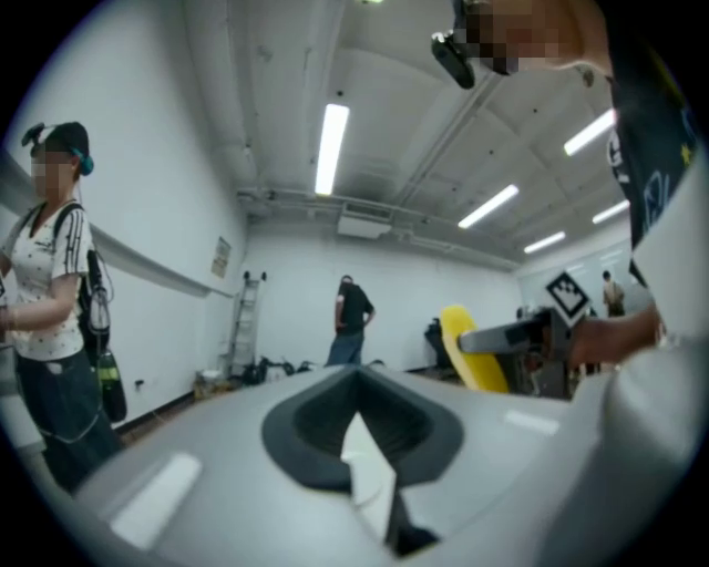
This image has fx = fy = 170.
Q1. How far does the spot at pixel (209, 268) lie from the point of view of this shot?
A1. roughly 183 cm

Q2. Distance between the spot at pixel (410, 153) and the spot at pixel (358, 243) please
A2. roughly 195 cm

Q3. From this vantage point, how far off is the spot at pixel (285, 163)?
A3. roughly 211 cm

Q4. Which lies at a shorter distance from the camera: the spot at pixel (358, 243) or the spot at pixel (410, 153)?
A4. the spot at pixel (410, 153)

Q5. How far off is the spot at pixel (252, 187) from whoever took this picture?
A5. roughly 213 cm

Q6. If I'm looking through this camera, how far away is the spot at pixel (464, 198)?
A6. roughly 304 cm

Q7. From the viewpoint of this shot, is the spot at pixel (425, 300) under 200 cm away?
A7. no

